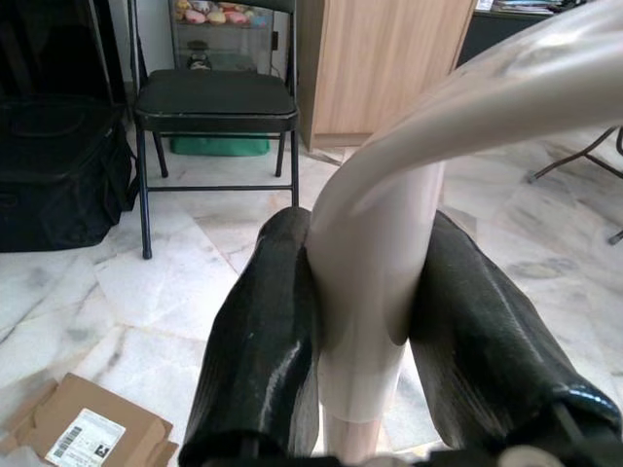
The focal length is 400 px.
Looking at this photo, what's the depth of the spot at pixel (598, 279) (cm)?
Looks like 119.4 centimetres.
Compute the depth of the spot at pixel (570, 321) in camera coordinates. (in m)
The depth is 1.044 metres.
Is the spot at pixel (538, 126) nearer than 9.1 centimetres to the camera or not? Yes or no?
yes
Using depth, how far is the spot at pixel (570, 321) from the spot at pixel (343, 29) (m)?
That's roughly 1.136 metres.
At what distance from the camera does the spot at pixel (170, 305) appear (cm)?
92.8 centimetres or so.
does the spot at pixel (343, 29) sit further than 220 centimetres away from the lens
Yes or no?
no
